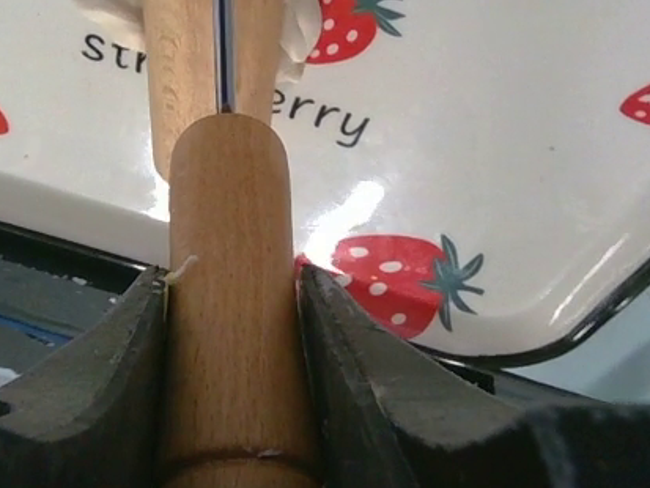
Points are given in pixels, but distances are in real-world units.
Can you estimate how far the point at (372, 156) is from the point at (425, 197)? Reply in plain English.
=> My estimate is 0.030 metres.
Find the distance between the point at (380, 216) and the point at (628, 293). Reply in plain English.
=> Straight line: 0.108 metres.
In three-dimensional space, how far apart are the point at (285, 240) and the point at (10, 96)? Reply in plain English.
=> I'd say 0.176 metres.
